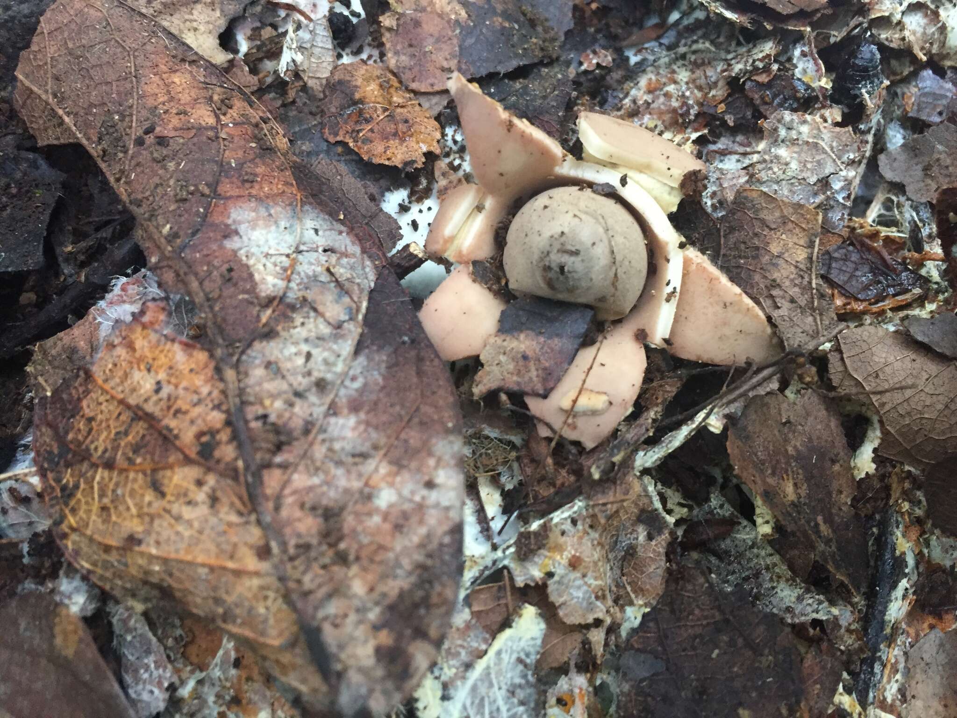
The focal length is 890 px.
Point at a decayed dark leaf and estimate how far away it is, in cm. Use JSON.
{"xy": [802, 482], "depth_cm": 16.4}
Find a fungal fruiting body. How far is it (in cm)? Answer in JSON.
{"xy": [584, 257], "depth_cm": 15.5}
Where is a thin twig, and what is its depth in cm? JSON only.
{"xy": [756, 377], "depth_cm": 16.5}
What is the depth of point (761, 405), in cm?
16.4
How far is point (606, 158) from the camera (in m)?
0.163
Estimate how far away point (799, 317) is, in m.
0.171
